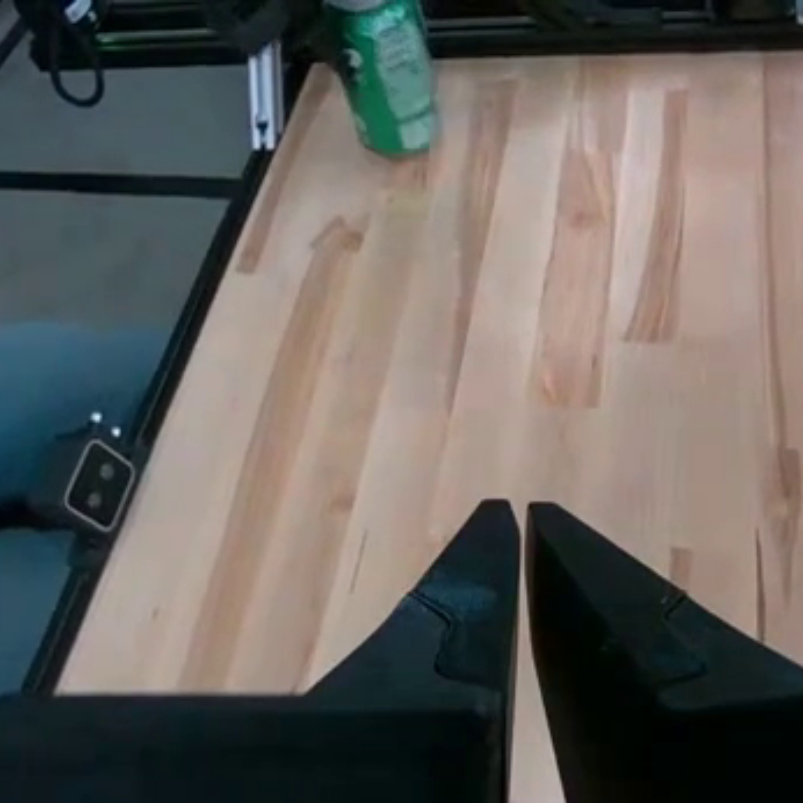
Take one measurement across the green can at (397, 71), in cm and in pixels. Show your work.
Actual size ≈ 6.0 cm
Opposite edges: (344, 82), (430, 65)
Size in pixels = sqrt((430 - 344)^2 + (82 - 65)^2) = 88 px
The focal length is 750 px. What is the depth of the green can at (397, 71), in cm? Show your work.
Distance = focal length * actual size / size in pixels = 750 * 6.0 / 88 = 51.1 cm
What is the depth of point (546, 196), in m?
0.535
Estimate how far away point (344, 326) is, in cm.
50.4
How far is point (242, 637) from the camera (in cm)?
40.6
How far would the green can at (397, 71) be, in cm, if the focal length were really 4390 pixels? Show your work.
Distance = focal length * actual size / size in pixels = 4390 * 6.0 / 88 = 299.3 cm
